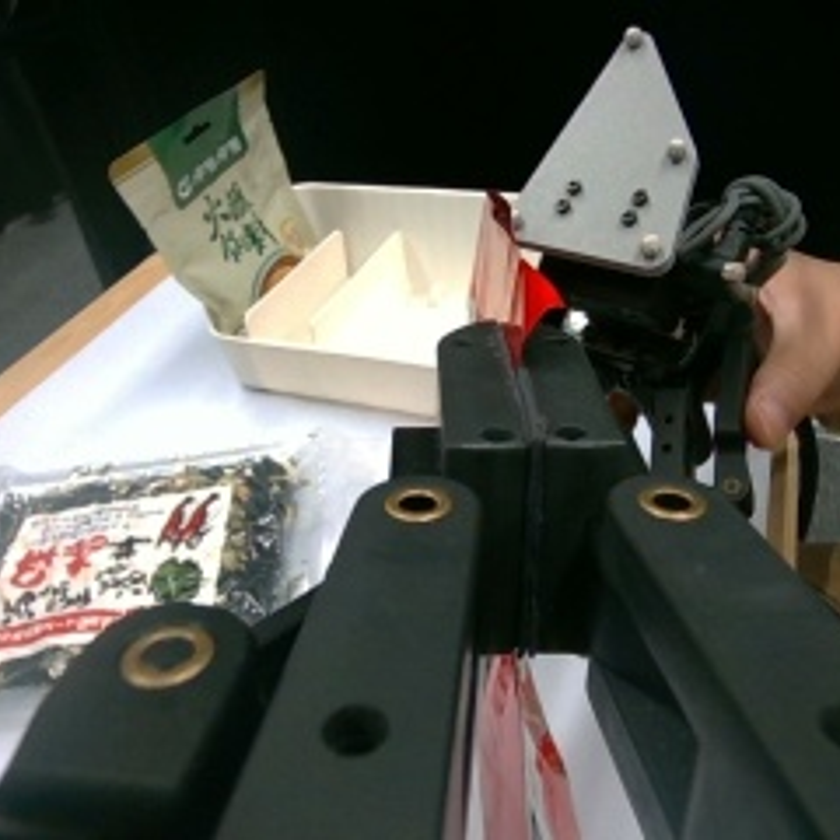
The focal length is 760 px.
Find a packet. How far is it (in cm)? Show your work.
Location: (201, 183)
Edges: (182, 120), (283, 271)
Size in pixels = √((283 - 182)² + (271 - 120)²) = 182 px
True size ≈ 11.8 cm
Depth = focal length · true size / size in pixels = 760 · 11.8 / 182 = 49.3 cm
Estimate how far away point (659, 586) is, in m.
0.067
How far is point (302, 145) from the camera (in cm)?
113.1
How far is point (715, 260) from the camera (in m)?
0.230
